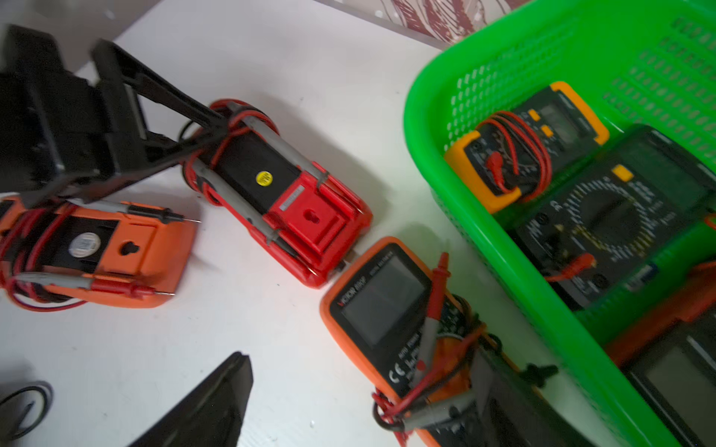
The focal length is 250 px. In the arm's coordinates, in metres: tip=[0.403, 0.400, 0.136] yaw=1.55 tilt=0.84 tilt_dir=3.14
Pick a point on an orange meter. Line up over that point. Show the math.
Orange meter: pixel (374, 304)
Going straight down, the gripper lands at: (363, 349)
Error right in the picture: about 0.007 m
Error up in the picture: about 0.026 m
Picture right, in the arm's axes = (cos(yaw), sin(yaw)) = (cos(1.55), sin(1.55)) = (0.021, 1.000)
Picture up, in the arm's axes = (-sin(yaw), cos(yaw)) = (-1.000, 0.021)
Move = error right * picture right + error up * picture up = 0.007 * (0.021, 1.000) + 0.026 * (-1.000, 0.021) = (-0.026, 0.008) m
Goal = tip + move = (0.403, 0.400) + (-0.026, 0.008) = (0.377, 0.408) m
Distance to move = sqrt((-0.026)^2 + 0.008^2) = 0.027 m
Lined up to begin with (within 0.02 m)? 0.027 >= 0.02, so no
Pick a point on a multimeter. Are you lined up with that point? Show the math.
Multimeter: pixel (642, 193)
Going straight down, the gripper lands at: (363, 349)
Error right in the picture: about 0.230 m
Error up in the picture: about 0.111 m
Picture right, in the arm's axes = (cos(yaw), sin(yaw)) = (cos(1.55), sin(1.55)) = (0.021, 1.000)
Picture up, in the arm's axes = (-sin(yaw), cos(yaw)) = (-1.000, 0.021)
Move = error right * picture right + error up * picture up = 0.230 * (0.021, 1.000) + 0.111 * (-1.000, 0.021) = (-0.106, 0.232) m
Goal = tip + move = (0.403, 0.400) + (-0.106, 0.232) = (0.297, 0.632) m
Distance to move = sqrt((-0.106)^2 + 0.232^2) = 0.255 m
Lined up (within 0.02 m)? 0.255 >= 0.02, so no
